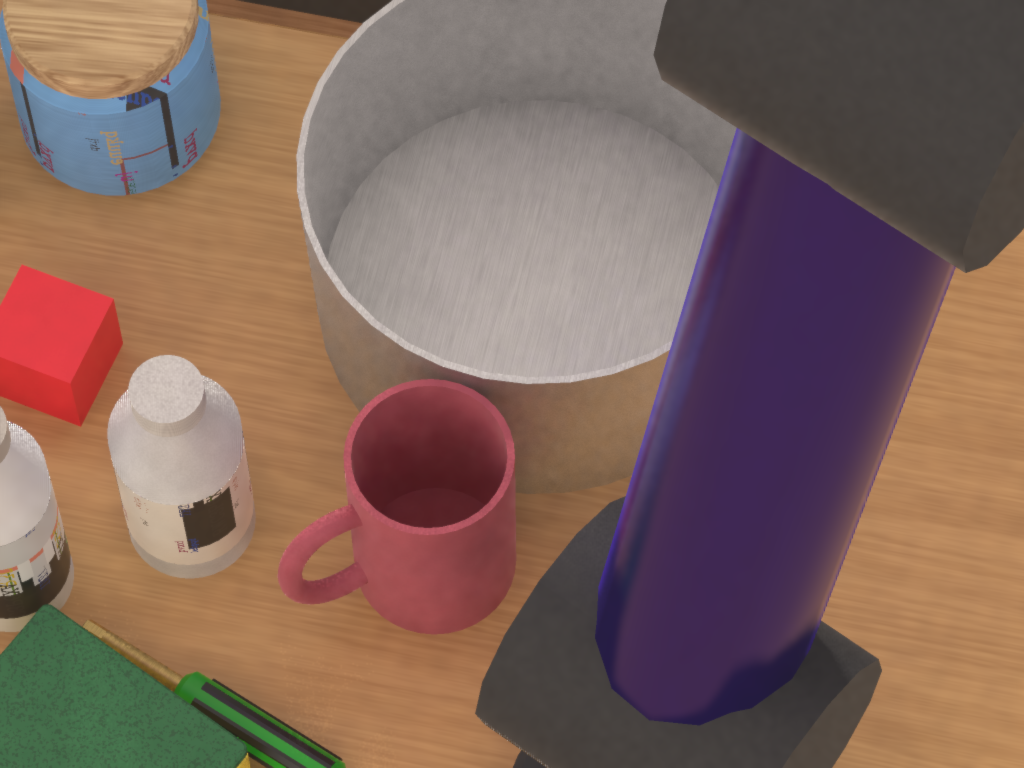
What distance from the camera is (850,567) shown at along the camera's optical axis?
66.04 inches

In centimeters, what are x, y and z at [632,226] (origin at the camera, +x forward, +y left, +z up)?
(174.4, -5.3, 6.9)

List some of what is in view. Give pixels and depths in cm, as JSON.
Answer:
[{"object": "bottle", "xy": [181, 469], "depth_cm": 159.0}, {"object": "pot", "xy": [510, 217], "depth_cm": 174.6}]

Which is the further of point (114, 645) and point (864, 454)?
point (114, 645)

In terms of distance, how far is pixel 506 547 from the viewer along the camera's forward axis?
1.630 meters

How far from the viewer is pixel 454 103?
1759 mm

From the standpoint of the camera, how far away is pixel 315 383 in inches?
67.57

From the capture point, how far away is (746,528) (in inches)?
51.88

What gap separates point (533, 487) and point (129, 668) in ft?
0.627

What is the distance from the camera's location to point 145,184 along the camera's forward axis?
1.745 metres

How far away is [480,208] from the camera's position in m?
1.748

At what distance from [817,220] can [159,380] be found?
0.444 m

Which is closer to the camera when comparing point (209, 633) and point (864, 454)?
point (864, 454)

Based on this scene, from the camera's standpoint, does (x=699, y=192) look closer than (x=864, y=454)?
No

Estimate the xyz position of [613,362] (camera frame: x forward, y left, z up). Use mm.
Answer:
(1715, -44, 9)

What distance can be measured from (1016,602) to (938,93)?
57.5 centimetres

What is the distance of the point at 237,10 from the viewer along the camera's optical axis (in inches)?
98.36

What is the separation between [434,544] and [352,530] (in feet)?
0.192
